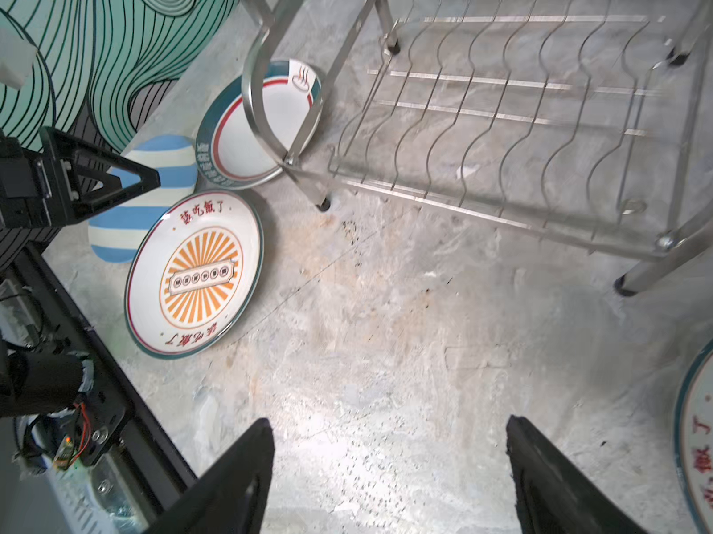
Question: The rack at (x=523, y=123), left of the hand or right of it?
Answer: Right.

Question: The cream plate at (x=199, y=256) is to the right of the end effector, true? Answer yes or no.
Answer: No.

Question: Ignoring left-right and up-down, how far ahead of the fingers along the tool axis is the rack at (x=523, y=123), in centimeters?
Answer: 28.4 cm.

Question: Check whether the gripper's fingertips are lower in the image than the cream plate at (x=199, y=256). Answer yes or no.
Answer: Yes.

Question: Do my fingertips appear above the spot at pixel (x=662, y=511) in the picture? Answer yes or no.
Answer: Yes.

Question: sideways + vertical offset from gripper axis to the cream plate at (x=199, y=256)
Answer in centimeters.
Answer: Left by 24.4 cm / down by 8.3 cm.

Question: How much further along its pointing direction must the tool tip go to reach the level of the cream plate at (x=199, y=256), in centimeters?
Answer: 29.6 cm.

